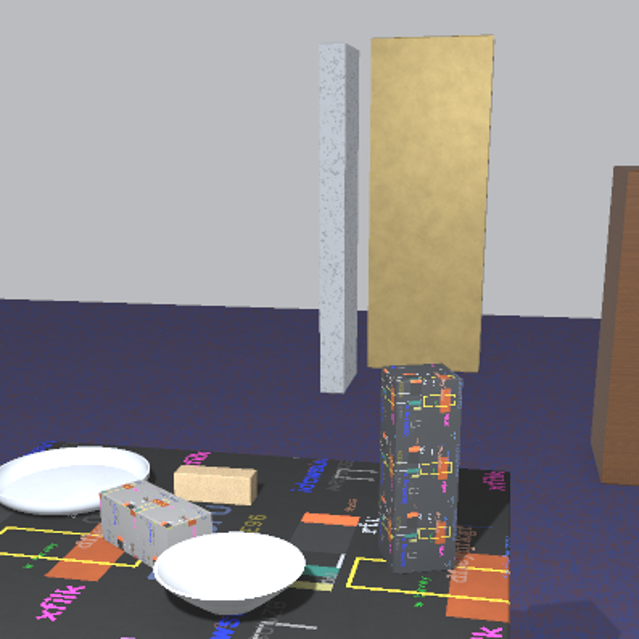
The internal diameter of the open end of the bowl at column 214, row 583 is 109 mm.
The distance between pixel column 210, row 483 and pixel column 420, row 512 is 239 mm.
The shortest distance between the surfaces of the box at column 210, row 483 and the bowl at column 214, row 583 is 128 mm.
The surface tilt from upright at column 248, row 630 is 90°.
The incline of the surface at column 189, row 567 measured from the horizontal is 41°.
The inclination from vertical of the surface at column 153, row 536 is 0°.
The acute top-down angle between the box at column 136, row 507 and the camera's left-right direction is 46°.
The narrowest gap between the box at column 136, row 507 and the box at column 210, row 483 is 61 mm.
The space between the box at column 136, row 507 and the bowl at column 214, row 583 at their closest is 5 mm.
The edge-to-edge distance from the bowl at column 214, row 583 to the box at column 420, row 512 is 77 mm.
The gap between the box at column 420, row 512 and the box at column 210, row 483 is 150 mm.
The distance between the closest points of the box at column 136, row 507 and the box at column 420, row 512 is 142 mm.
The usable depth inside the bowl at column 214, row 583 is 25 mm.
